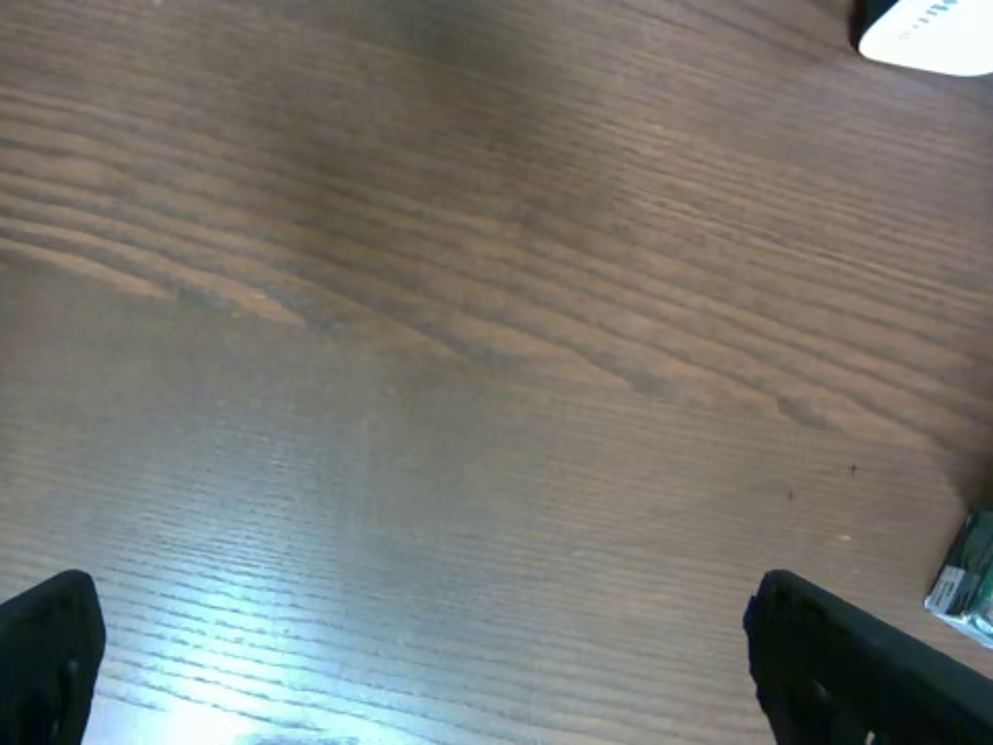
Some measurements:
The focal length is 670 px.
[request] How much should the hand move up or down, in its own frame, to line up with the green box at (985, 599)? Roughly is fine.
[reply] It's 7 inches down.
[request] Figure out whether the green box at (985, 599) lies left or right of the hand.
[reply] That's right.
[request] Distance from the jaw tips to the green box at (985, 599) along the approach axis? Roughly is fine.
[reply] Close to 7 inches.
